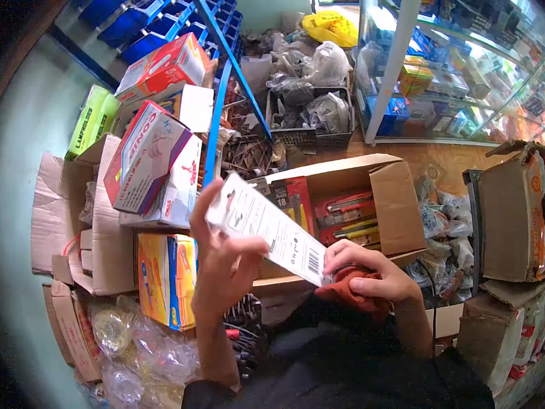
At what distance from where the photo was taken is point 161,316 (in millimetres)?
325

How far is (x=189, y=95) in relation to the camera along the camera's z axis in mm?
422

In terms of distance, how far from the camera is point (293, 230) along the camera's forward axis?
0.844 ft

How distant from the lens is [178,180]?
0.35m

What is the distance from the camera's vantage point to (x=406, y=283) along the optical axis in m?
0.23

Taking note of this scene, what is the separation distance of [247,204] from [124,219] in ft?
0.98

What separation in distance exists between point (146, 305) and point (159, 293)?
0.195ft

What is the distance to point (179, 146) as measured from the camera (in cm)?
30.9

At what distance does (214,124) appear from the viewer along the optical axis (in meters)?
0.45

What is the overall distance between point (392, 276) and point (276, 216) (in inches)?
6.75

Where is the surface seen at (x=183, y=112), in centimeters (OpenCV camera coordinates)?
(-20.4, -20.6, 41.2)

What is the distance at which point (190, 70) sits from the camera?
426mm

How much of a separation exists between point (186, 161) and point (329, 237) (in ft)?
1.14

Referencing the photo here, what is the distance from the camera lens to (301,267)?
23.6 centimetres

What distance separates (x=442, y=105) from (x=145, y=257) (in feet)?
4.25

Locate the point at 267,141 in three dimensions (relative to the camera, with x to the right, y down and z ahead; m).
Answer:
(-0.028, -0.312, 1.012)

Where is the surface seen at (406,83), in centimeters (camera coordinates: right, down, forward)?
(46.6, -43.9, 54.0)
